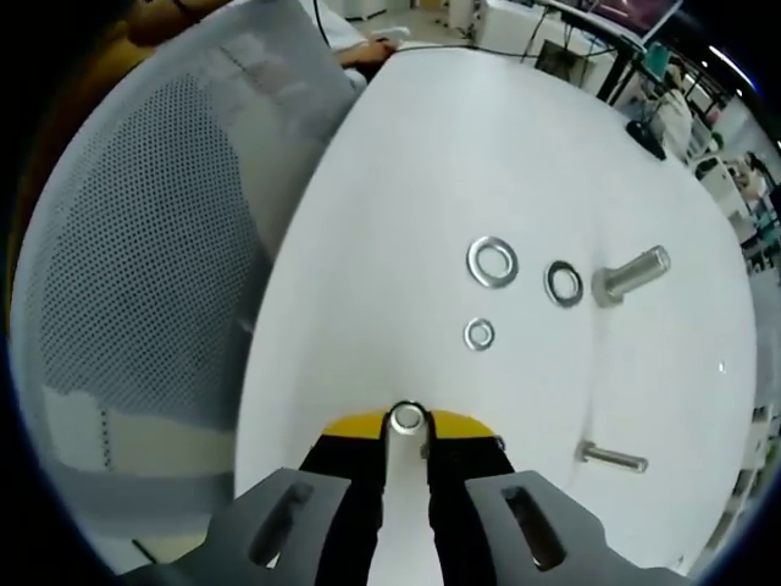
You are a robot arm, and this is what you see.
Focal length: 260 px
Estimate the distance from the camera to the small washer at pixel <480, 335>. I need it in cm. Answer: ~14.9 cm
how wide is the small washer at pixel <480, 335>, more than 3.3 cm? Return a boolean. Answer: false
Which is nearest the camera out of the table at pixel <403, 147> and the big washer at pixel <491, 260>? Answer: the big washer
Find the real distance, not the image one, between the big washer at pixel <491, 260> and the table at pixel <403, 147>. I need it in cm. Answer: ~12.1 cm
